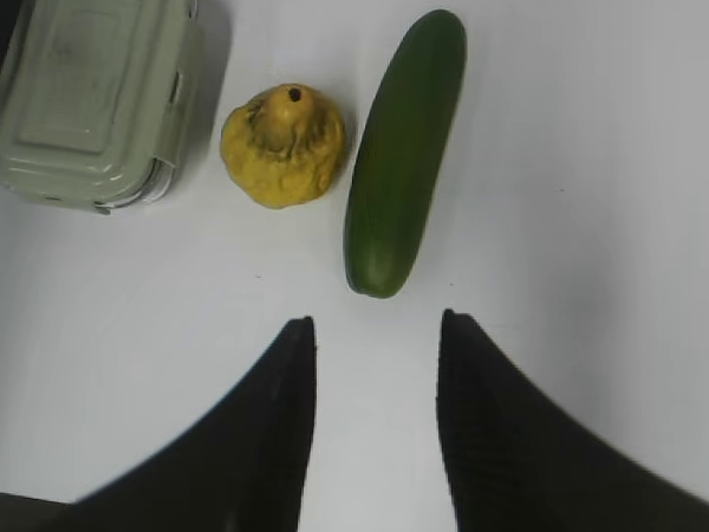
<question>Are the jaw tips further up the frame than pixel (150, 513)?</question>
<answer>Yes.</answer>
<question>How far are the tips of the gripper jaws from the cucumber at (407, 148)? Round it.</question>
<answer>21cm.</answer>
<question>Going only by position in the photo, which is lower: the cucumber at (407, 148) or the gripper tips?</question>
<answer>The gripper tips.</answer>
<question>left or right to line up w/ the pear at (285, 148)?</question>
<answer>Left.</answer>
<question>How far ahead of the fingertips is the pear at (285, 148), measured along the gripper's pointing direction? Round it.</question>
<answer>19cm.</answer>
